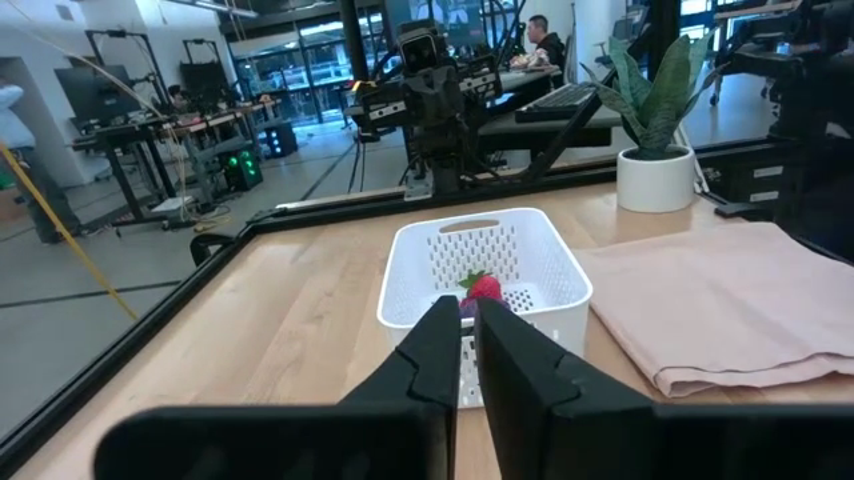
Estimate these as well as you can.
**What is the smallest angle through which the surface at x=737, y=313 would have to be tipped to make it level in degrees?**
~2°

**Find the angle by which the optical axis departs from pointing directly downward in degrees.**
~66°

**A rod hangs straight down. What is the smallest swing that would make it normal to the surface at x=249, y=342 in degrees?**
~0°

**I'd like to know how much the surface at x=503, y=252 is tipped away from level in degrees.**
~83°

